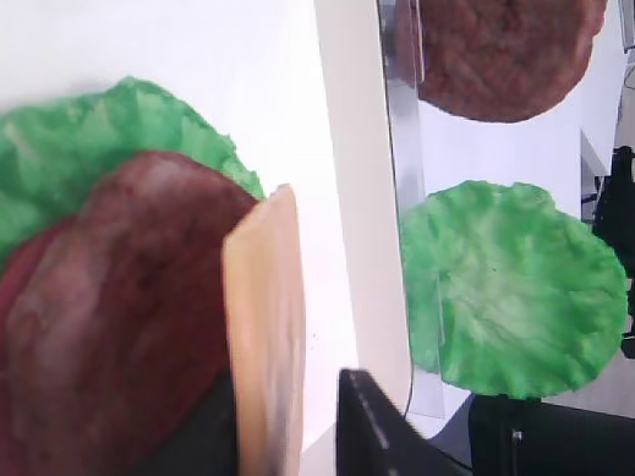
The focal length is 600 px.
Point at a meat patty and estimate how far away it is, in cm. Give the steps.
Location: (505, 49)
Edge pixels: (397, 55), (590, 55)
Size in pixels = 590 − 397 = 193 px
Actual size ≈ 8.0 cm
Depth = focal length × actual size ÷ size in pixels = 600 × 8.0 ÷ 193 = 24.9 cm
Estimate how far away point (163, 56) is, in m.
0.19
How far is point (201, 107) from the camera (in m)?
0.20
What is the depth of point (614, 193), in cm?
276.4
